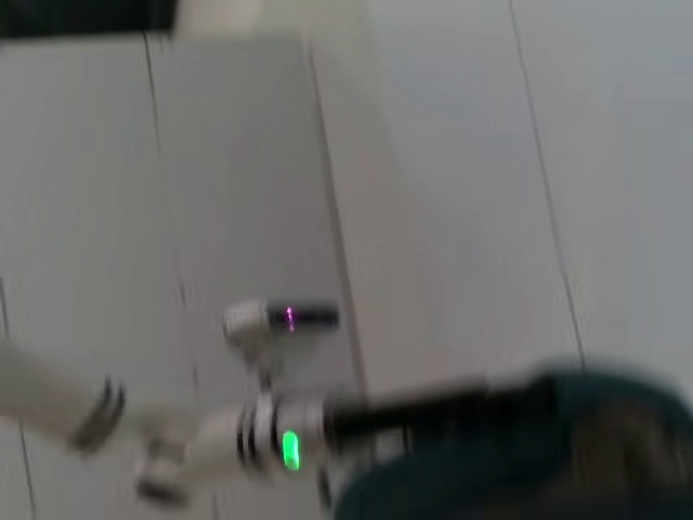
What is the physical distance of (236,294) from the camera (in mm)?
1403

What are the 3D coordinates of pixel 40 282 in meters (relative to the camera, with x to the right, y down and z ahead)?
(-0.638, 0.041, 1.348)

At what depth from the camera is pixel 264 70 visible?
146.7cm

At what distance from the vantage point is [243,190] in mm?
1427

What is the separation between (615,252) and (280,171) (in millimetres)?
918

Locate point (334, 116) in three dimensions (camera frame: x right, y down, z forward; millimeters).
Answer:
(-40, -300, 1351)

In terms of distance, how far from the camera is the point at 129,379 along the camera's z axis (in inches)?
53.42

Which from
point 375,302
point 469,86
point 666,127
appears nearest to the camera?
point 666,127

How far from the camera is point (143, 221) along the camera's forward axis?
1389 millimetres

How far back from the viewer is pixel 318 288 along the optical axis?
1431 mm

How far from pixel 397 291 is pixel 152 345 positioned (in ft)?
1.81

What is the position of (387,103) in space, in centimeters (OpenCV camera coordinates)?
(5.6, -26.7, 110.4)

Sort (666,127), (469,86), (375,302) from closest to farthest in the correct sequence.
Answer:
(666,127) → (469,86) → (375,302)

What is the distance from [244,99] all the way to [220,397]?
25.53 inches

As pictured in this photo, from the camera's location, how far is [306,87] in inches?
58.02

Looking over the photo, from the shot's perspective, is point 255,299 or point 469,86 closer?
point 469,86

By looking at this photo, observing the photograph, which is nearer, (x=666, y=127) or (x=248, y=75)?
(x=666, y=127)

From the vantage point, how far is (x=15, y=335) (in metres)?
1.33

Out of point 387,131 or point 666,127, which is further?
point 387,131

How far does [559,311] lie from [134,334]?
3.056ft

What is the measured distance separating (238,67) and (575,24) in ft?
3.09

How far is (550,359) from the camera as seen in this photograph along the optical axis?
0.76m

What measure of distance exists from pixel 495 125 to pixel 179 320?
0.84 meters
